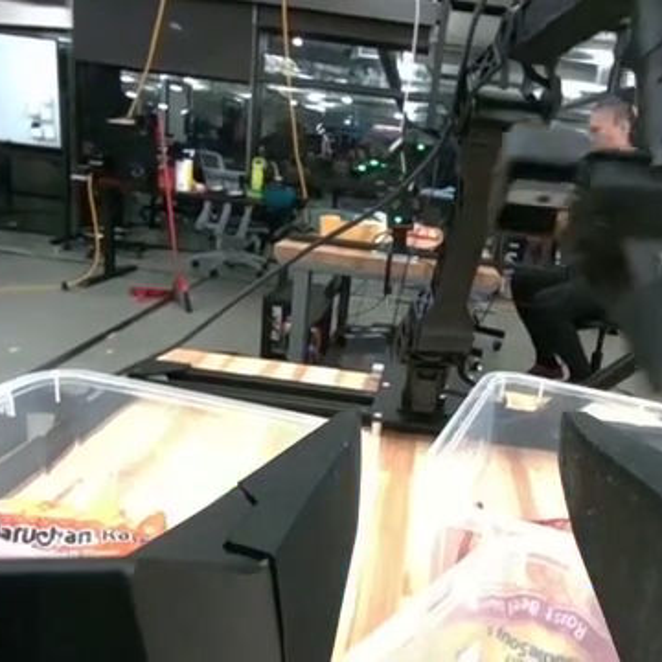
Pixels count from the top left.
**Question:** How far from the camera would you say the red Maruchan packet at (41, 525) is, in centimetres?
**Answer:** 30.0 centimeters

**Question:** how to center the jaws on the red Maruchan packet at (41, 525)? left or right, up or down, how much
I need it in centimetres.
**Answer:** Left by 19.6 centimeters, down by 13.7 centimeters

